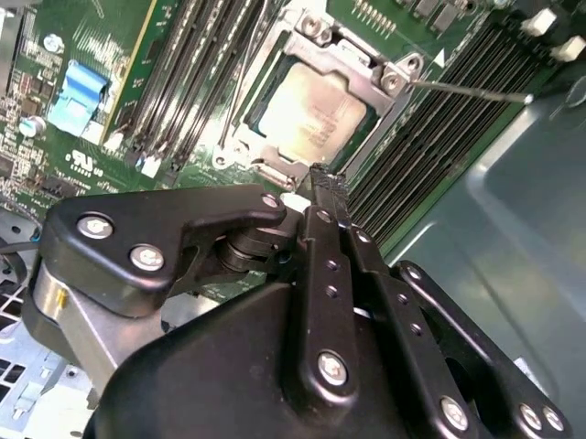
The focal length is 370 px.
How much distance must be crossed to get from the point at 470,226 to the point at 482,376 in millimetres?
108

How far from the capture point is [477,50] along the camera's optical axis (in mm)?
169

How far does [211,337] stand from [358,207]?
15.8 cm

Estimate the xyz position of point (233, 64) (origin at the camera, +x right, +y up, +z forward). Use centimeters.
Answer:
(-2.7, 7.3, 17.1)

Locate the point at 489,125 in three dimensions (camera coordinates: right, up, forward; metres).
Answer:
(0.103, 0.048, 0.187)

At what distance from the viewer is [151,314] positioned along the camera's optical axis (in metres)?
0.073

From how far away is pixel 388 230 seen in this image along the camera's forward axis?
0.220m

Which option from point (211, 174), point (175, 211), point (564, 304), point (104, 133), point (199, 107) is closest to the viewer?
point (175, 211)

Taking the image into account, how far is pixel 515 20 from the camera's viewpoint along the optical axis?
0.507 feet

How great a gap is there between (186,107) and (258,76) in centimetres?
3.9

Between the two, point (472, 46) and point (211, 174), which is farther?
point (211, 174)

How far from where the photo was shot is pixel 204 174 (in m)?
0.203

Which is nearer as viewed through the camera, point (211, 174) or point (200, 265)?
point (200, 265)

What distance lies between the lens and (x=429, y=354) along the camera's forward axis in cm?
7.7

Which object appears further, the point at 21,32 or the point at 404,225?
the point at 404,225

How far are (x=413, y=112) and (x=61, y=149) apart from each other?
187 mm

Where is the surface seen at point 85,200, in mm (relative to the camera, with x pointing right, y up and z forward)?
(-43, 4, 76)

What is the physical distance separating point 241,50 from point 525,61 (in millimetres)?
134

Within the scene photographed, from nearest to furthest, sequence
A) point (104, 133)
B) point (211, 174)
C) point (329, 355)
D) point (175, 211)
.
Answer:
point (329, 355) < point (175, 211) < point (104, 133) < point (211, 174)

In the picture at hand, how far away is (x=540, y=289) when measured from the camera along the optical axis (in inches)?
5.37

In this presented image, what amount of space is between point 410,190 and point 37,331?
18.2 centimetres

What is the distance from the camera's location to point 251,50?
169 mm

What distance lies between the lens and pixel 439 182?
0.669 ft
